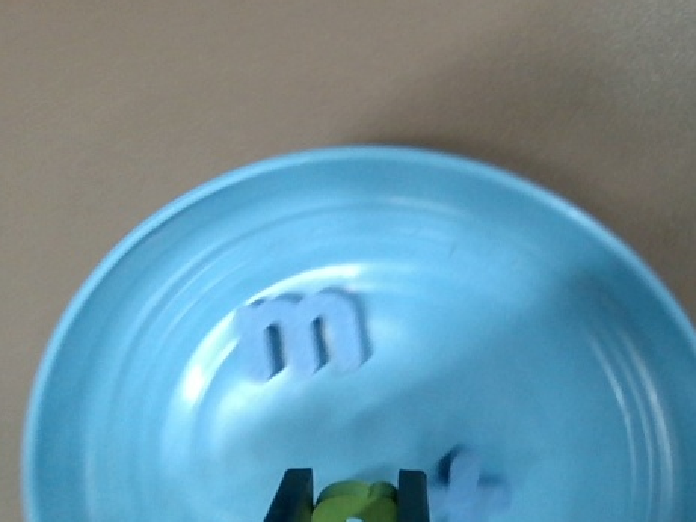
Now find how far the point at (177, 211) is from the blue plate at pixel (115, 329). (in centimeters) 4.6 centimeters or so.
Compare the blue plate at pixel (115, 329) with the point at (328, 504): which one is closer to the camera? The point at (328, 504), I think.
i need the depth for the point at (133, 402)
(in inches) Depth: 7.3 inches.
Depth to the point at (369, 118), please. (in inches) It's 6.9 inches away.
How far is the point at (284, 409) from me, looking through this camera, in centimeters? Estimated at 18.2 centimeters.
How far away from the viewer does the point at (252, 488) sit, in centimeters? Roughly 18.5 centimeters from the viewpoint.
